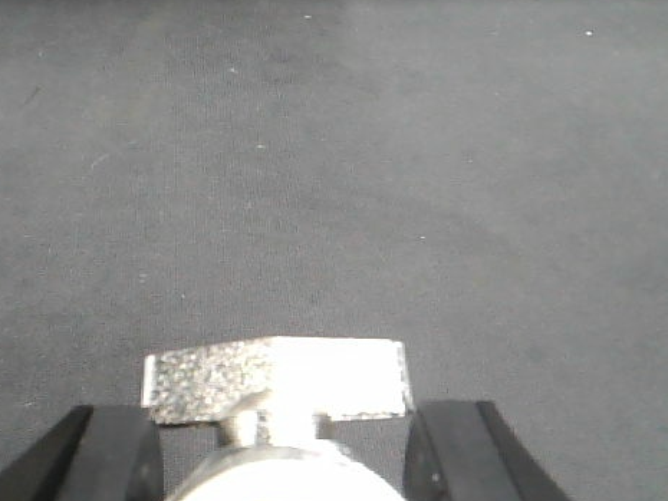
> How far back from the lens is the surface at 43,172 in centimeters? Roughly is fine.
approximately 62cm
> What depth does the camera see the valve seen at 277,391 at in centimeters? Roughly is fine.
approximately 12cm
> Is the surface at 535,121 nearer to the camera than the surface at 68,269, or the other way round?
the surface at 68,269
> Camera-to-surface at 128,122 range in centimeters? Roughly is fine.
approximately 68cm
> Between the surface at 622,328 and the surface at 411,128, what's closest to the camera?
the surface at 622,328
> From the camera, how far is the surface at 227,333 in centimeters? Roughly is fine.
approximately 53cm
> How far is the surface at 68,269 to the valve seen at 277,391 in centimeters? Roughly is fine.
approximately 48cm
